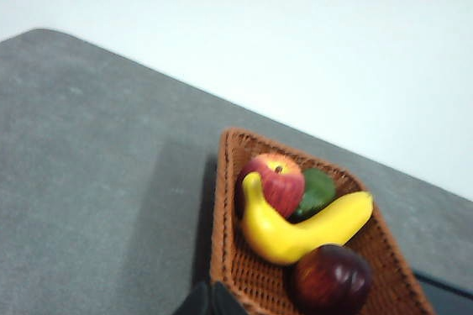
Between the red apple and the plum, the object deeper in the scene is the red apple.
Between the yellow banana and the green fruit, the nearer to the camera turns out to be the yellow banana.
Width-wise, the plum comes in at 67 mm.
